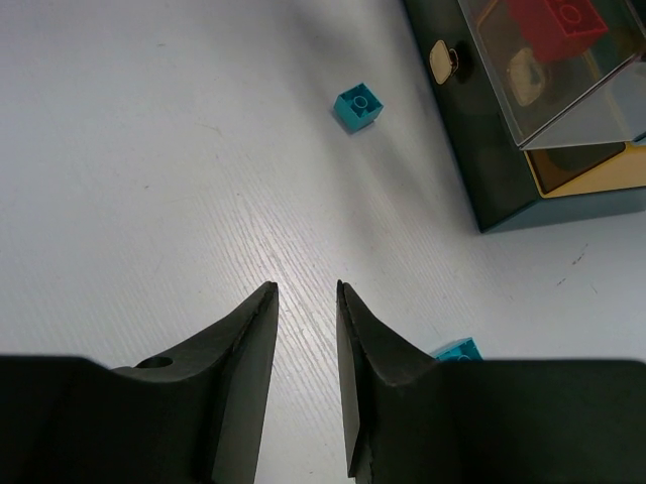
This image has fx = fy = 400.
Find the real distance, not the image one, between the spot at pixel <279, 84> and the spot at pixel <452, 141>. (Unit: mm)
180 mm
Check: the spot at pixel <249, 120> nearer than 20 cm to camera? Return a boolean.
false
